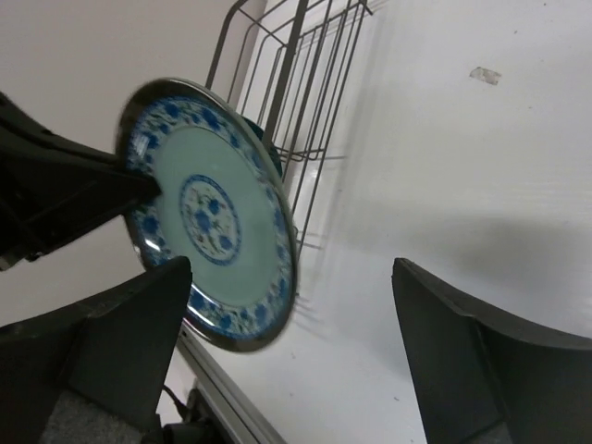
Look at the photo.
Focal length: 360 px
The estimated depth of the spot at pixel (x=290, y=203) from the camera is 19.4 inches.
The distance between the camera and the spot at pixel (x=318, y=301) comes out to 15.7 inches.
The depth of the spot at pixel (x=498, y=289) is 9.8 inches.
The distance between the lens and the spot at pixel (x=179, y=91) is 6.6 inches.
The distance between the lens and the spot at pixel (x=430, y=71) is 13.8 inches.
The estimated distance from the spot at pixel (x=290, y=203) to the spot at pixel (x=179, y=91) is 13.0 inches.
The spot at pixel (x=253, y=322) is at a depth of 7.3 inches.
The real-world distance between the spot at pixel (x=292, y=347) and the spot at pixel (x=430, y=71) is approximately 12.9 inches.
